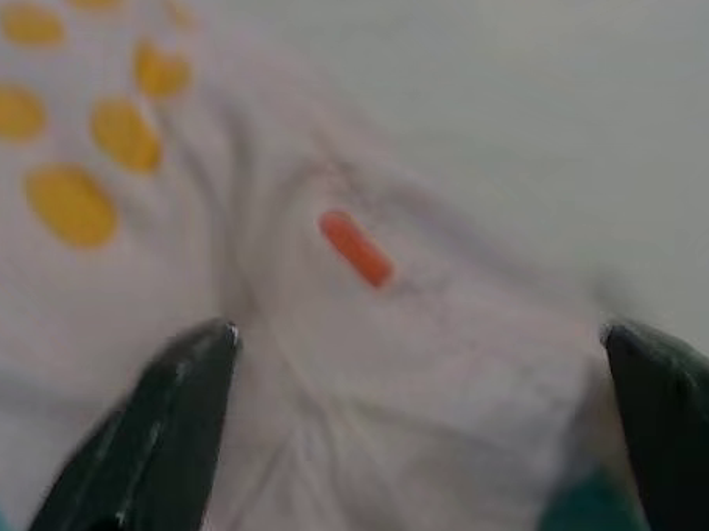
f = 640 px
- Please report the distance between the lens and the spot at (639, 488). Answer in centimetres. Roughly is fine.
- From the viewpoint of this photo, the spot at (639, 488) is 10 cm away.
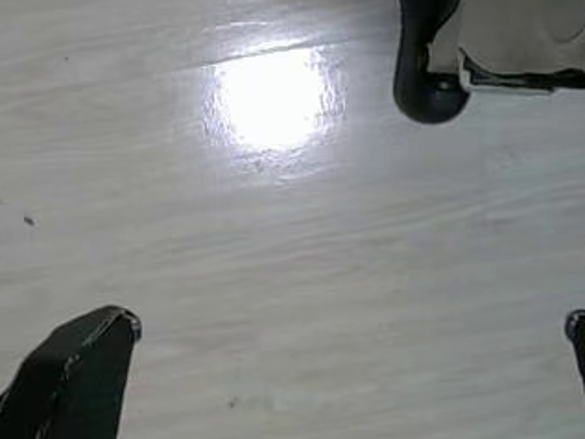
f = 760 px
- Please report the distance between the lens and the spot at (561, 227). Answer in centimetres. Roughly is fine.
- From the viewpoint of this photo, the spot at (561, 227) is 69 cm away.
